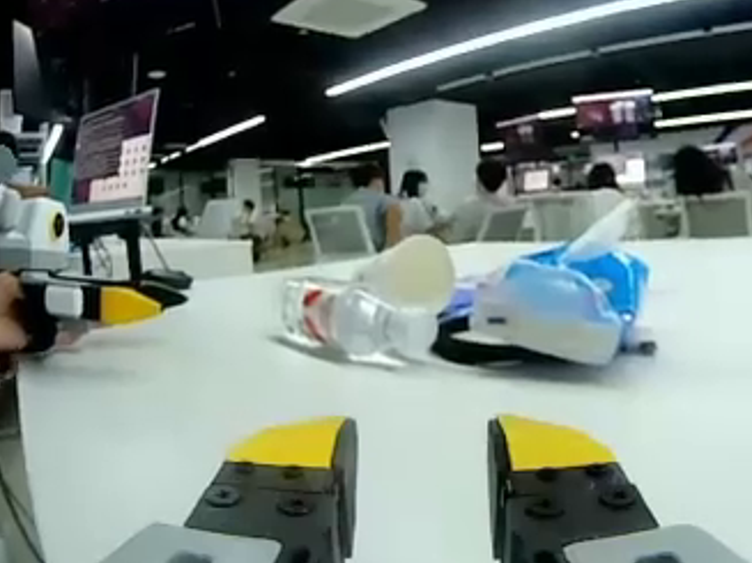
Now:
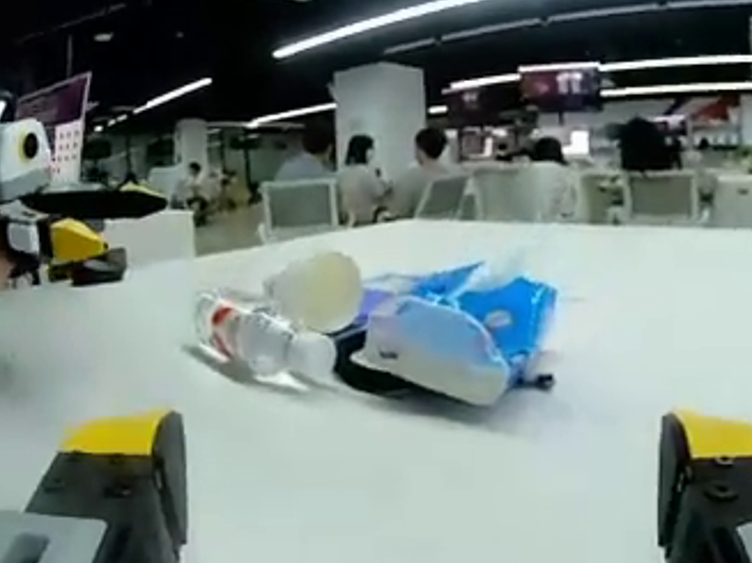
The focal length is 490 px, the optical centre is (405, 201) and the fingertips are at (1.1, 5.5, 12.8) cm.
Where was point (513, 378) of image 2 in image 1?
[620, 341]
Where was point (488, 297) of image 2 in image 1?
[589, 265]
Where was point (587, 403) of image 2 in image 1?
[690, 365]
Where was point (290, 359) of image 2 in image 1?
[390, 335]
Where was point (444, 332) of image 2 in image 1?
[555, 291]
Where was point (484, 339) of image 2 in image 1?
[595, 296]
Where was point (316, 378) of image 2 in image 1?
[413, 355]
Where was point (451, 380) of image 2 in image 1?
[563, 340]
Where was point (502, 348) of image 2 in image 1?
[613, 304]
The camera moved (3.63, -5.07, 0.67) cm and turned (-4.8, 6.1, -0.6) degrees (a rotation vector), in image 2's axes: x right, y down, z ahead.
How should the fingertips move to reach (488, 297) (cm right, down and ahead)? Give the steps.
In image 1: (589, 265)
Lens distortion: small
Without the rotation = (589, 265) rotated by (4.8, -6.1, 0.6) degrees = (530, 224)
Disparity in y = 224 - 297 = -73 px
Pixels from centre = 224 - 201 = 23 px
Depth = (focal length · move down - pixels from centre · move ahead) / disparity = (490 · (-5.07) - 23 · 0.67) / (-73) = (-2484.3 - 15.41) / (-73) = -2499.71 / (-73) = 34.2 cm
Right of the camera ≈ 5.9 cm
Down from the camera ≈ 6.9 cm
Offset = (right, down, depth) - fingertips = (5.9, 6.9, 34.2) - (1.1, 5.5, 12.8) = (4.8, 1.4, 21.4) cm
Between the fingers? no
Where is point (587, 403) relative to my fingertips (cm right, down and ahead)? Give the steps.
In image 1: (690, 365)
Lens distortion: significant, but it mostly cancels in the depth
Without the rotation = (690, 365) rotated by (4.8, -6.1, 0.6) degrees = (617, 316)
Disparity in y = 316 - 403 = -87 px
Pixels from centre = 316 - 201 = 115 px
Depth = (focal length · move down - pixels from centre · move ahead) / disparity = (490 · (-5.07) - 115 · 0.67) / (-87) = (-2484.3 - 77.05) / (-87) = -2561.35 / (-87) = 29.4 cm
Right of the camera ≈ 12.2 cm
Down from the camera ≈ 13.6 cm
Offset = (right, down, depth) - fingertips = (12.2, 13.6, 29.4) - (1.1, 5.5, 12.8) = (11.1, 8.1, 16.6) cm
Between the fingers? no
